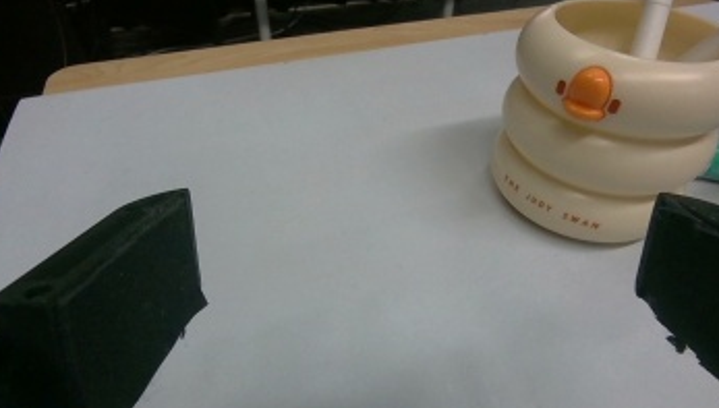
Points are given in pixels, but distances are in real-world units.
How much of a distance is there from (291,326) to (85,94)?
266 mm

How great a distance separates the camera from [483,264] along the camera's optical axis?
223 millimetres

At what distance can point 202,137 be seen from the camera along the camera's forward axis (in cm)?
30.2

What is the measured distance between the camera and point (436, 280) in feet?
0.71

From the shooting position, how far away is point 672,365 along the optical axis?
0.601ft

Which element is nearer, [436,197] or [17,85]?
[436,197]

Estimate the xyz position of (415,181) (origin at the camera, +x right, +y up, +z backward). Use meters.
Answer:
(0.034, 0.014, -0.269)

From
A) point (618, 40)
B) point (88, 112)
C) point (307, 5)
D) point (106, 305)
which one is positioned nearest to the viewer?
point (106, 305)

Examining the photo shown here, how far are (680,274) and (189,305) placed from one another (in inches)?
3.44

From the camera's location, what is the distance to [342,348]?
190 millimetres

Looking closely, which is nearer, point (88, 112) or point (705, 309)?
point (705, 309)

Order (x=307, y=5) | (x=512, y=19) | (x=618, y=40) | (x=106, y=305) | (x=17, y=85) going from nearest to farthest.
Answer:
1. (x=106, y=305)
2. (x=618, y=40)
3. (x=512, y=19)
4. (x=17, y=85)
5. (x=307, y=5)

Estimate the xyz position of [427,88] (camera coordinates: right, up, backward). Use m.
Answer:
(0.055, 0.093, -0.355)

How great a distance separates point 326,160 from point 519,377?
0.546 feet

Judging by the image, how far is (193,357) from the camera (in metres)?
0.19

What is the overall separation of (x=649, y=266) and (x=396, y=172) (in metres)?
0.20

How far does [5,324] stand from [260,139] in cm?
25.3

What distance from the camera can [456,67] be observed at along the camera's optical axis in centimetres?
38.2

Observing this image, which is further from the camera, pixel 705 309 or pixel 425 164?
pixel 425 164

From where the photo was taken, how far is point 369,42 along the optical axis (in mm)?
464

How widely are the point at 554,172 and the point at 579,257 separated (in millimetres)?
49

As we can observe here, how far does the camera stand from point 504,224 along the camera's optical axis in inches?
9.57

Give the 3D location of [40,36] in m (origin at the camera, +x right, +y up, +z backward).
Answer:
(-0.804, 0.424, -1.146)
